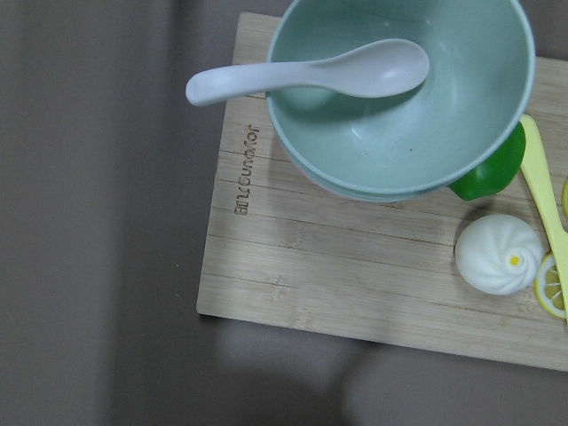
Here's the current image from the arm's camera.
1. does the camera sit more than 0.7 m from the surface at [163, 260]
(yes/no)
No.
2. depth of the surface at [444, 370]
~0.339 m.
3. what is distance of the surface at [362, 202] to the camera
~0.331 m.
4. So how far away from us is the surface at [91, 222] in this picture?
~0.341 m.
